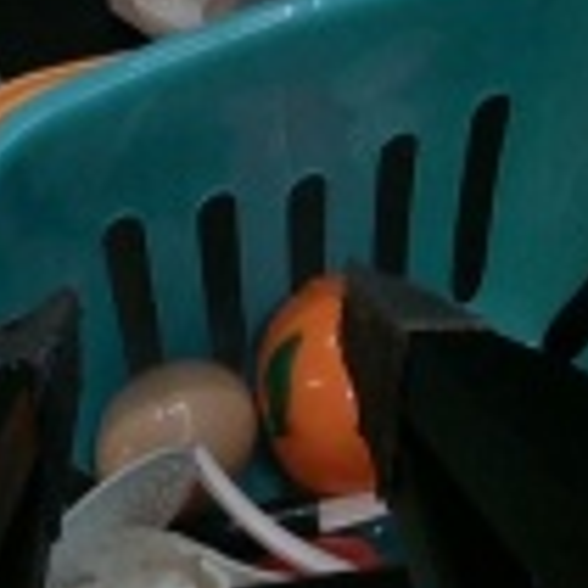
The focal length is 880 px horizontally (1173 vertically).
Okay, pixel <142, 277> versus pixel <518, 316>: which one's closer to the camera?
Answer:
Going with pixel <142, 277>.
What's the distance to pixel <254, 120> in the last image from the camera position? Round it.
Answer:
Approximately 26 centimetres.
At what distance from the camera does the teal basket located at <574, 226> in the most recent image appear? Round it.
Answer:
Around 31 centimetres.
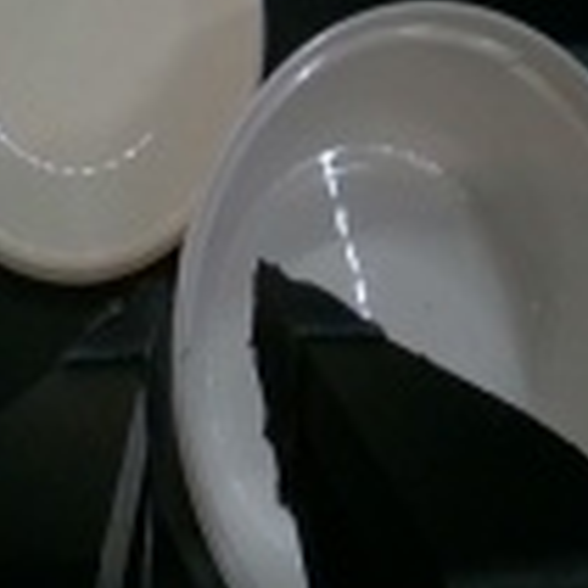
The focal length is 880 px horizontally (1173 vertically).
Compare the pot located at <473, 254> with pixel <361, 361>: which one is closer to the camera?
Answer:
Pixel <361, 361>.
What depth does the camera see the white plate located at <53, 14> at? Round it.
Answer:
22 centimetres, roughly.
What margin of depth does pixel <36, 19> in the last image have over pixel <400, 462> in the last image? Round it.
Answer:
Close to 13 centimetres.
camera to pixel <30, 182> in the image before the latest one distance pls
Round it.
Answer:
Its depth is about 24 centimetres.
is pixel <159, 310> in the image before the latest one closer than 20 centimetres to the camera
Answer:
nope
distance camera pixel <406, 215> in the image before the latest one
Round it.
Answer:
Looks like 31 centimetres.
